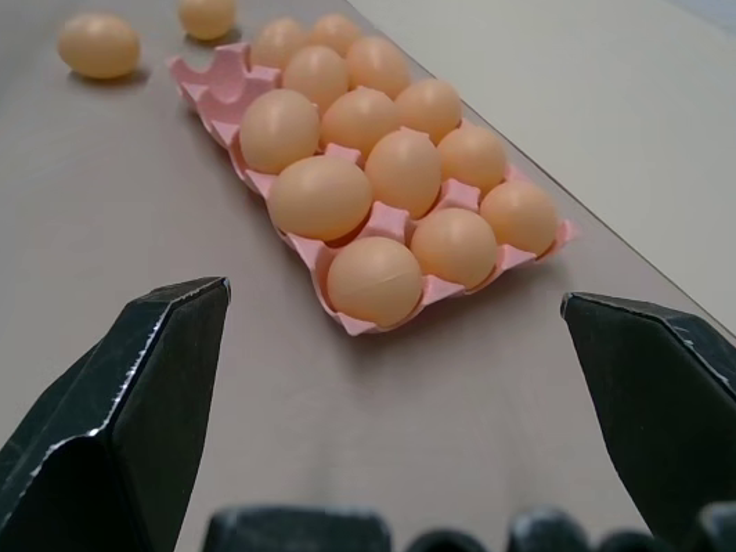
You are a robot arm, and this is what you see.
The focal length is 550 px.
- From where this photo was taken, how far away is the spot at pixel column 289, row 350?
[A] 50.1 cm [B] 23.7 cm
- B
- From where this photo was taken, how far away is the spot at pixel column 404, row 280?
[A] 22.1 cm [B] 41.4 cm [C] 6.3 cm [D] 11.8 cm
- A
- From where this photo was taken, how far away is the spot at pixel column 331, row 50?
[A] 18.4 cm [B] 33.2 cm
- B
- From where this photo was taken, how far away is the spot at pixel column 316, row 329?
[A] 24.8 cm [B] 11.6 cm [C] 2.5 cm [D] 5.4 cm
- A
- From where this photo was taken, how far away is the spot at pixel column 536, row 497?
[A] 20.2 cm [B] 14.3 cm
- A
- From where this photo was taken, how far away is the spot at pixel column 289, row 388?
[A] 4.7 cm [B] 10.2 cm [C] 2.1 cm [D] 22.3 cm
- D
